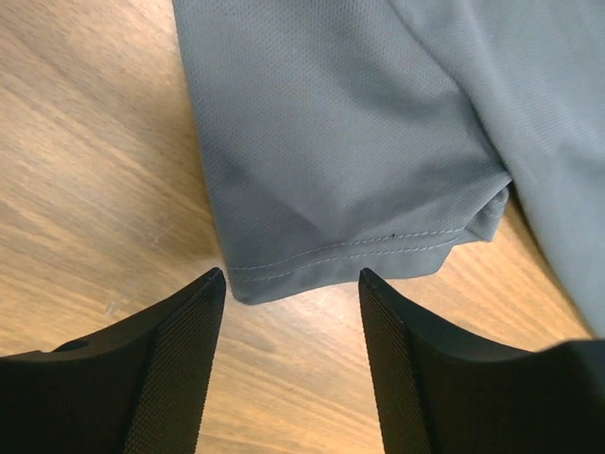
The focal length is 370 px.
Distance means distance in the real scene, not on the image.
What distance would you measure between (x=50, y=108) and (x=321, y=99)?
0.097 meters

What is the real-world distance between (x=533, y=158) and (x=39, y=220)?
0.220 metres

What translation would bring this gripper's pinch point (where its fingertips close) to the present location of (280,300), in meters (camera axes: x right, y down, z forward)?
(-0.005, 0.014, 0.028)

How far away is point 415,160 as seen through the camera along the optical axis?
0.167 metres

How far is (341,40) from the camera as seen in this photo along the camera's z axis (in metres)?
0.140

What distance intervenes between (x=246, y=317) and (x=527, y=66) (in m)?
0.171

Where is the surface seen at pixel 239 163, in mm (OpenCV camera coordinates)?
(-26, -27, 148)

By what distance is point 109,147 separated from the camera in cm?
13.5

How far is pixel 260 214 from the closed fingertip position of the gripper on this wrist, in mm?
30

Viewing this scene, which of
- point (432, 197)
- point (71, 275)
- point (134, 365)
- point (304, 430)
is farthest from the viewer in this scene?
point (304, 430)

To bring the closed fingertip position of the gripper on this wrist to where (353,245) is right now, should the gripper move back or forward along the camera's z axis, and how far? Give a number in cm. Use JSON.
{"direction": "forward", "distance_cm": 2.6}

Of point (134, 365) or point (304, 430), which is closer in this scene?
point (134, 365)

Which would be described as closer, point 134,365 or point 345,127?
point 134,365

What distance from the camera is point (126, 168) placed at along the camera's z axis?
13.9 cm

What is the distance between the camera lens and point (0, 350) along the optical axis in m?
0.153

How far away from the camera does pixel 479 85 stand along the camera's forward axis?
16.1 cm

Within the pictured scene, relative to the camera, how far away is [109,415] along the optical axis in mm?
64

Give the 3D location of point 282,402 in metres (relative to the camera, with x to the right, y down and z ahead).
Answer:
(-0.012, 0.093, 0.201)

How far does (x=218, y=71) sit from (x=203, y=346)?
0.097 m

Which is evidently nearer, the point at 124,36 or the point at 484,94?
the point at 124,36

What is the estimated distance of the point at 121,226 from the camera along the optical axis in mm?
146

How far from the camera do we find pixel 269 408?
201 mm

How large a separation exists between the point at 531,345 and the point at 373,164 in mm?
172

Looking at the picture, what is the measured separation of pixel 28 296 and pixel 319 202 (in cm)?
12.5

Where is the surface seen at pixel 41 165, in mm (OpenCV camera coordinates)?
(-95, -24, 132)

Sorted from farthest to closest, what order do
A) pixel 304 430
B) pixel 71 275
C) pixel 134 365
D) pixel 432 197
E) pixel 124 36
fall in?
pixel 304 430
pixel 432 197
pixel 71 275
pixel 124 36
pixel 134 365

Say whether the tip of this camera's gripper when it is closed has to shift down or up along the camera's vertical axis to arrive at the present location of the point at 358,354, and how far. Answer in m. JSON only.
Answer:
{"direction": "down", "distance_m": 0.048}
